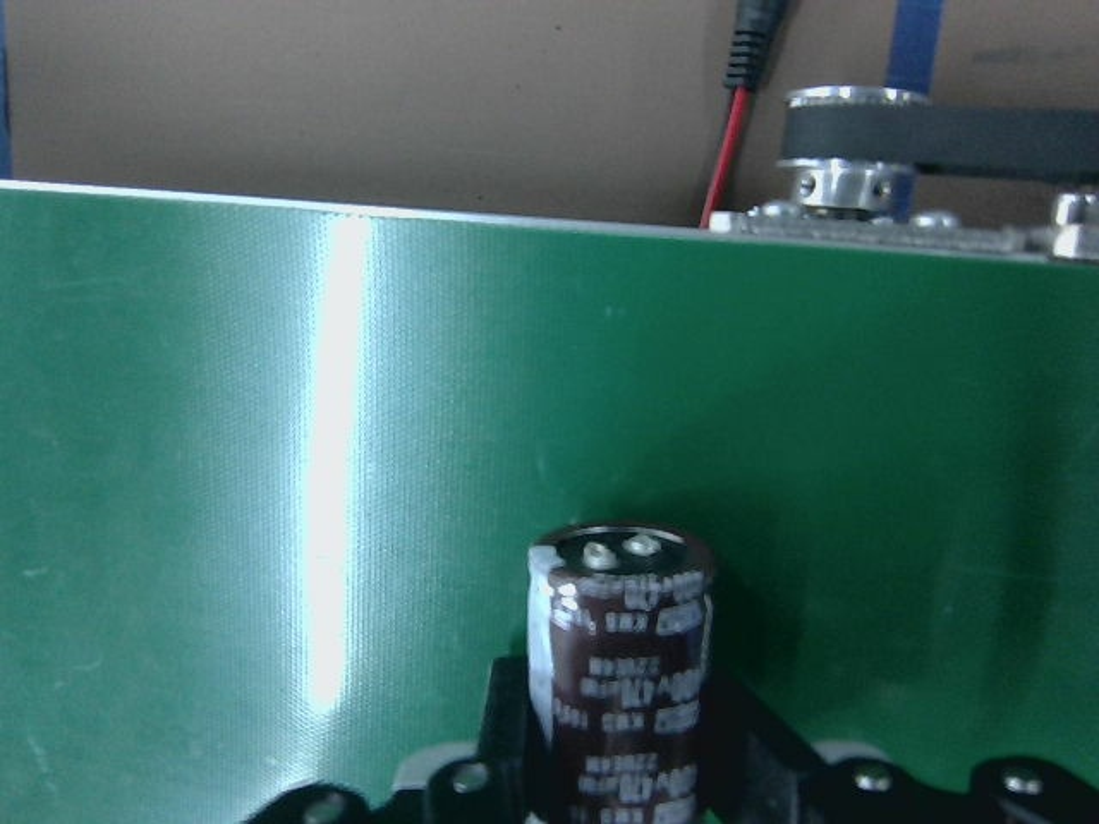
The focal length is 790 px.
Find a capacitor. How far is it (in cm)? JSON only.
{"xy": [620, 613], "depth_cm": 12.0}
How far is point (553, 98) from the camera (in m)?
0.20
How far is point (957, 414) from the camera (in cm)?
13.5
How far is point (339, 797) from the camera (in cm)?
10.7
